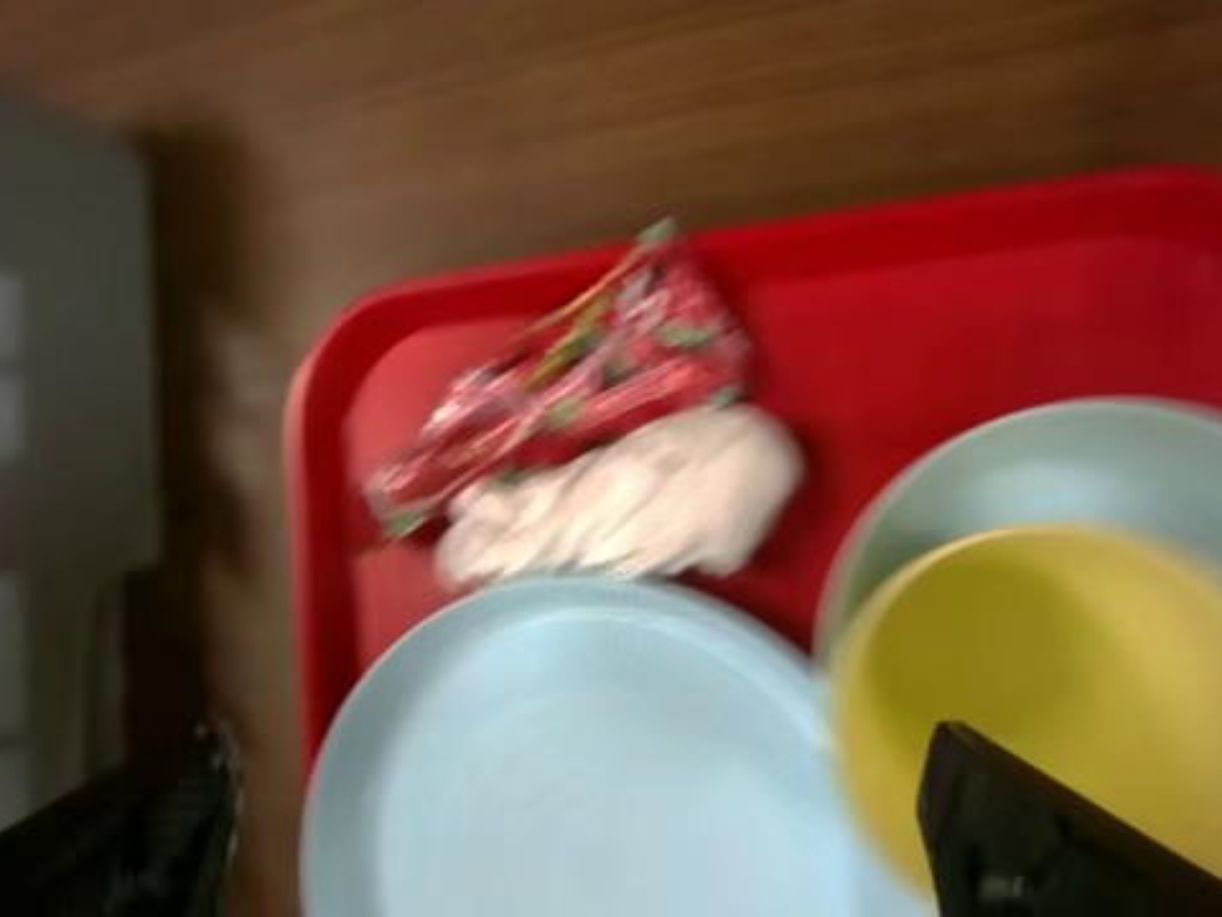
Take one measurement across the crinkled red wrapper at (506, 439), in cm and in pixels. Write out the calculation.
Physical size ≈ 12.5 cm
Endpoints: (383, 521), (718, 298)
Size in pixels = √((718 - 383)² + (521 - 298)²) = 402 px
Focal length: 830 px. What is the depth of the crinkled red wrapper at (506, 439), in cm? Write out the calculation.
Depth = focal length × physical size / size in pixels = 830 × 12.5 / 402 = 25.8 cm
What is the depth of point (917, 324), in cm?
23.6
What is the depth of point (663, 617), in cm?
23.4
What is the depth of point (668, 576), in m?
0.249
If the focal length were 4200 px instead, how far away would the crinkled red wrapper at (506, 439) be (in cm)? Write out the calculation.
Depth = focal length × physical size / size in pixels = 4200 × 12.5 / 402 = 130.6 cm
